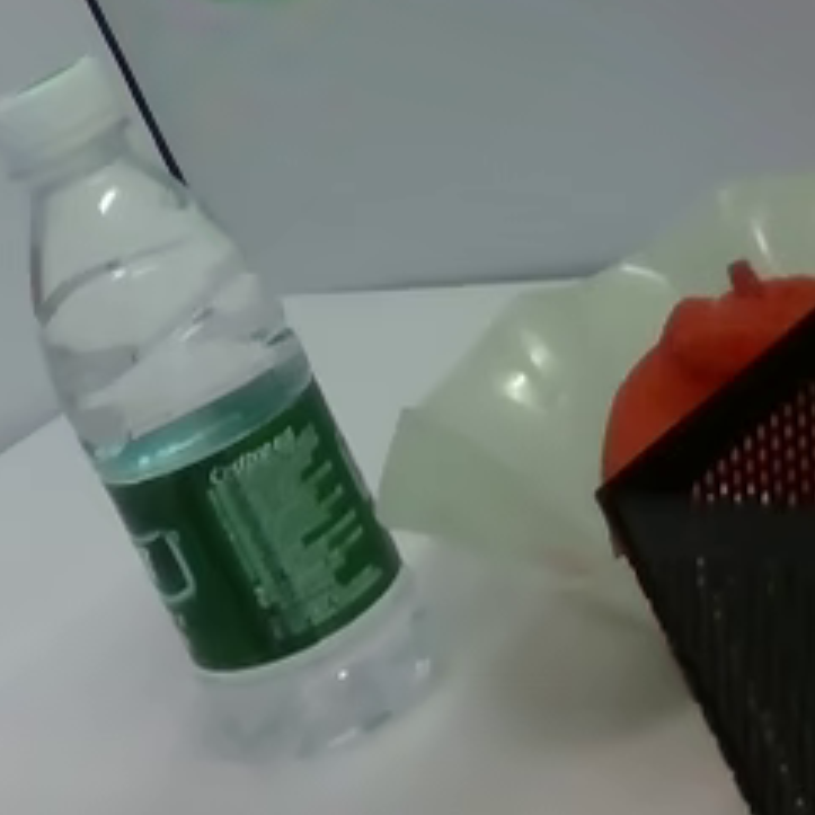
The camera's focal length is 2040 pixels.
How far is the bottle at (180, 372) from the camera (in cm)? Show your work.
True span ≈ 17.8 cm
Opposite edges: (45, 84), (351, 736)
Span in the image = √((351 − 45)² + (736 − 84)²) = 720 px
Distance = focal length × true span / span in the image = 2040 × 17.8 / 720 = 50.4 cm
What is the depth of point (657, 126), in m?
0.714
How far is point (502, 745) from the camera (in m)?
0.476
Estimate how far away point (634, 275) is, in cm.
58.3
